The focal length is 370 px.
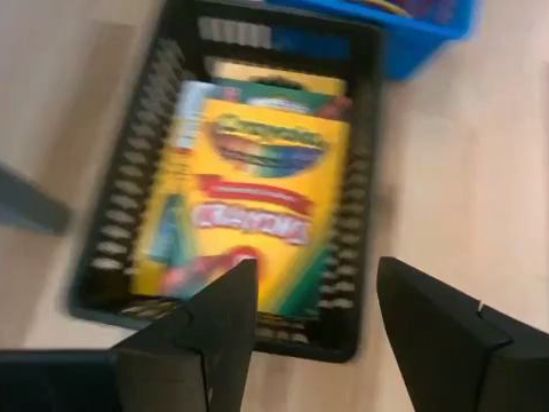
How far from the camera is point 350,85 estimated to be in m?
0.200

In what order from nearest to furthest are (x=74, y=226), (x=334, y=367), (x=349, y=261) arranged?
(x=349, y=261), (x=334, y=367), (x=74, y=226)

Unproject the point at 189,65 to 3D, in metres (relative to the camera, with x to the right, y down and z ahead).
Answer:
(-0.047, -0.077, 0.206)

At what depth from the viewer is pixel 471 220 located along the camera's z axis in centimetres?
20.4

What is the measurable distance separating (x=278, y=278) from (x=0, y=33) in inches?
9.31

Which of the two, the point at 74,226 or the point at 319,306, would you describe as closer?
the point at 319,306

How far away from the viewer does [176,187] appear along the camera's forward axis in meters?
0.182

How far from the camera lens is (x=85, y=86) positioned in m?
0.229

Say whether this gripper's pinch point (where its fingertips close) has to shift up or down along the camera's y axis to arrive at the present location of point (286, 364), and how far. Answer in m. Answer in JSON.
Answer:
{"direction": "down", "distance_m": 0.058}

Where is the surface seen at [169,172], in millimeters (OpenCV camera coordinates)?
(-51, -17, 185)

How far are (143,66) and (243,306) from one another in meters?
0.137

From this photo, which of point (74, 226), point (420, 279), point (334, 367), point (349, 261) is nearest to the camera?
point (420, 279)

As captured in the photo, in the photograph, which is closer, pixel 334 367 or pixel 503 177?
pixel 334 367

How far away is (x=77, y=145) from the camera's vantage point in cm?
21.7

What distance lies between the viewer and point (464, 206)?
207 mm

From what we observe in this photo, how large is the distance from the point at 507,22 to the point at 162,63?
230 mm

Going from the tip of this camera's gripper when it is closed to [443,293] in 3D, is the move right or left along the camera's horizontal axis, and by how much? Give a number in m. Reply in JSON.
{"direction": "right", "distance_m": 0.022}

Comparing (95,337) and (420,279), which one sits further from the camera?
(95,337)

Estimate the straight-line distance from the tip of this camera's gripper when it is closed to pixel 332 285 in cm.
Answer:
5.5

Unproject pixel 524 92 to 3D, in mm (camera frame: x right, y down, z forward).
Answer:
(160, -73, 230)

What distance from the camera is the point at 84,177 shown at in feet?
0.691

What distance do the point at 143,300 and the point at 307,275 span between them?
2.88 inches

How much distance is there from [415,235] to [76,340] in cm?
18.4

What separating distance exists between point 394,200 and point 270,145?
0.253 ft

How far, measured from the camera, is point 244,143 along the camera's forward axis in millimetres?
189

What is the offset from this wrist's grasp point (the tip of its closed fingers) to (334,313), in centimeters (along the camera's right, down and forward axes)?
(1.0, 2.4, 4.2)

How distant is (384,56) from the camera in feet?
0.566
